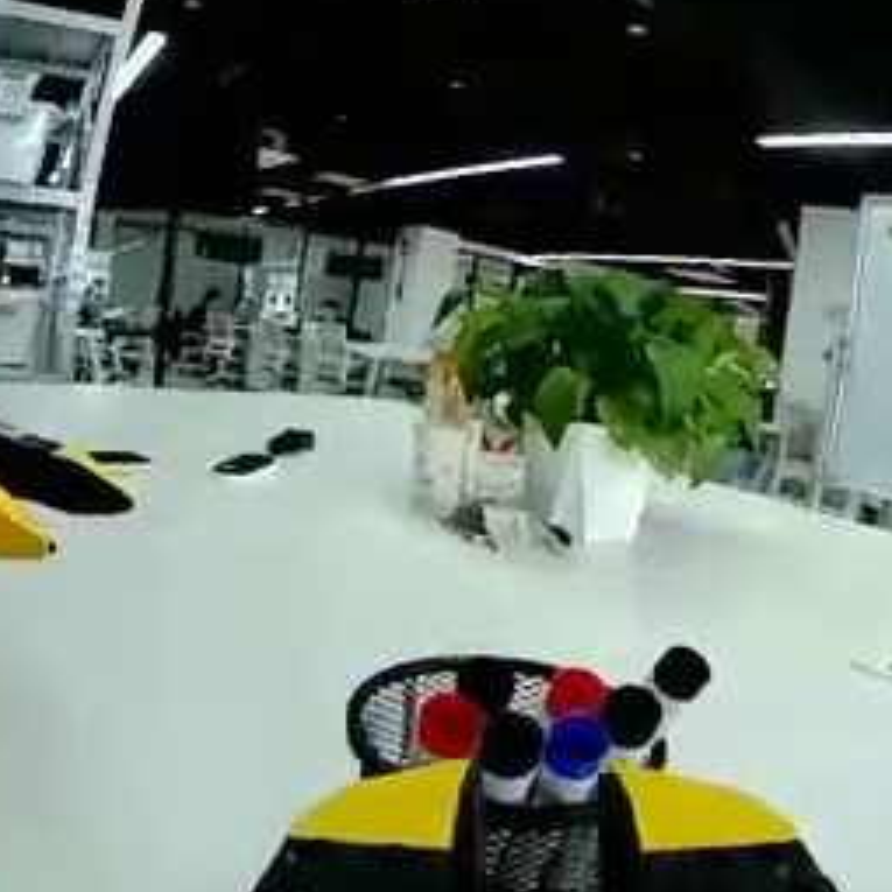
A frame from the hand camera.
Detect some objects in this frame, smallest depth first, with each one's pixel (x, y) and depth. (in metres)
green potted plant: [613, 379], 0.711 m
white chair: [323, 362], 5.875 m

